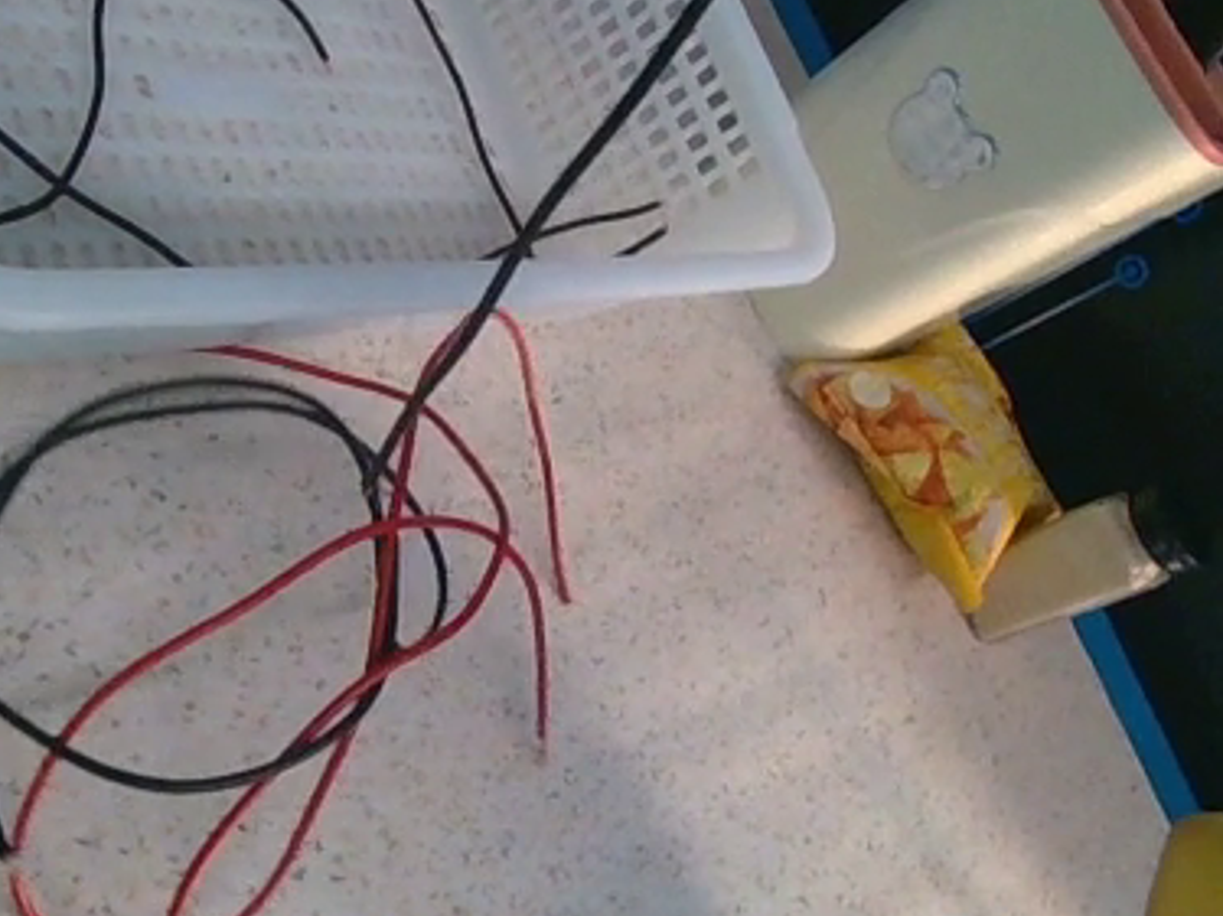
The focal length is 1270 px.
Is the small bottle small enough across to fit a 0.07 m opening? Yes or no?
yes
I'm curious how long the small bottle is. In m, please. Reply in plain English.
Measured end to end, the small bottle is approximately 0.086 m.
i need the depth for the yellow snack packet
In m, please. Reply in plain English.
The yellow snack packet lies at roughly 0.581 m from the camera.
